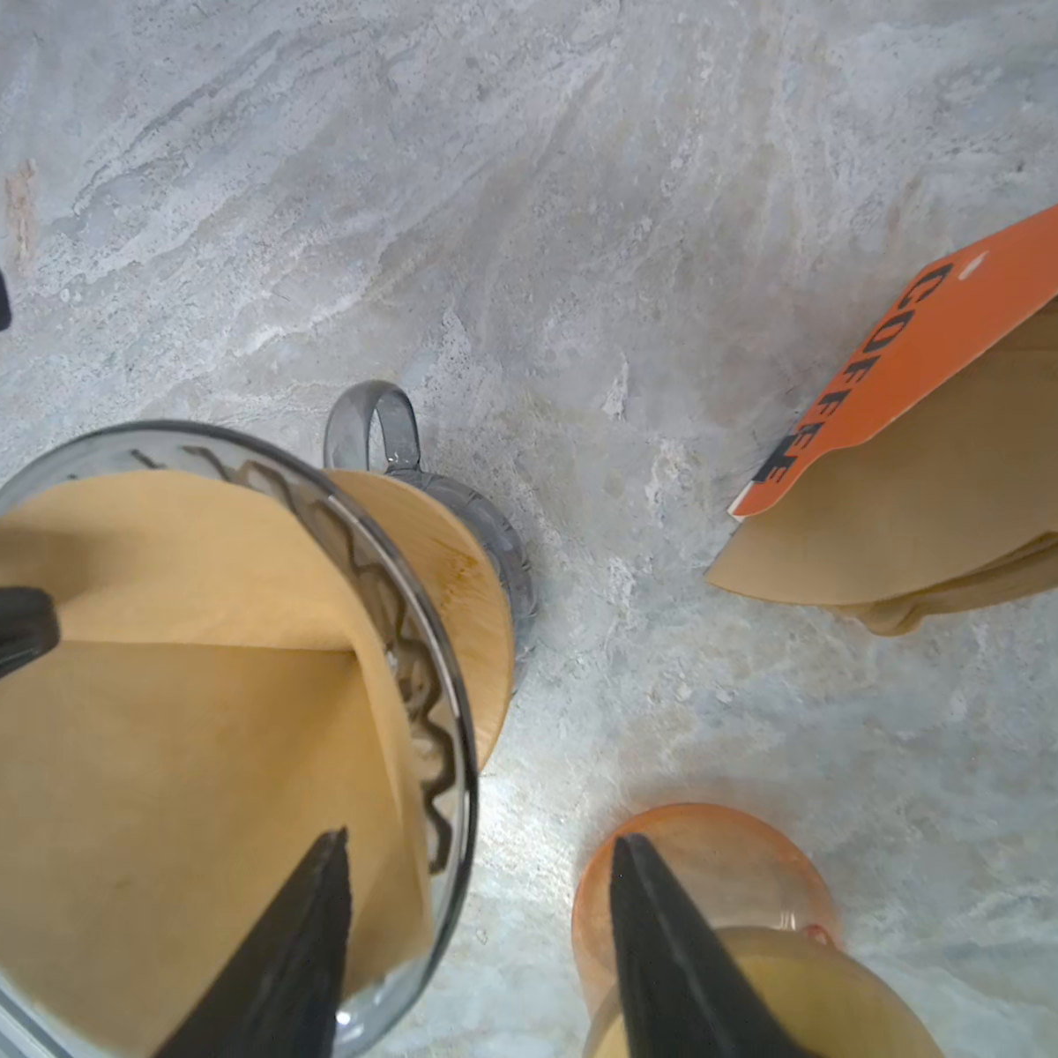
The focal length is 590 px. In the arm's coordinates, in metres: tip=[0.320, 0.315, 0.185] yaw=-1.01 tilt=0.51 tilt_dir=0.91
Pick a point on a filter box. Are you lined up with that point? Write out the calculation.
Filter box: pixel (1053, 413)
Going straight down, the gripper lands at: (474, 867)
Offset right in the image: about 0.138 m
Offset up in the image: about 0.080 m
Image right, in the arm's axes = (cos(yaw), sin(yaw)) = (cos(-1.01), sin(-1.01)) = (0.532, -0.847)
Image up, in the arm's axes = (-sin(yaw), cos(yaw)) = (0.847, 0.532)
Move = offset right * image right + offset up * image up = 0.138 * (0.532, -0.847) + 0.080 * (0.847, 0.532) = (0.141, -0.074) m
New position = tip + move = (0.320, 0.315) + (0.141, -0.074) = (0.461, 0.241) m
Length of the move = sqrt(0.141^2 + (-0.074)^2) = 0.159 m
Lined up (within 0.02 m)? 0.159 >= 0.02, so no
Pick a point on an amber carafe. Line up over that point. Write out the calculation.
Amber carafe: pixel (713, 871)
Going straight down, the gripper lands at: (474, 867)
Offset right in the image: about 0.069 m
Offset up in the image: about -0.080 m
Image right, in the arm's axes = (cos(yaw), sin(yaw)) = (cos(-1.01), sin(-1.01)) = (0.532, -0.847)
Image up, in the arm's axes = (-sin(yaw), cos(yaw)) = (0.847, 0.532)
Move = offset right * image right + offset up * image up = 0.069 * (0.532, -0.847) + (-0.080) * (0.847, 0.532) = (-0.031, -0.101) m
New position = tip + move = (0.320, 0.315) + (-0.031, -0.101) = (0.289, 0.214) m
Length of the move = sqrt((-0.031)^2 + (-0.101)^2) = 0.106 m
Lined up already (within 0.02 m)? 0.106 >= 0.02, so no
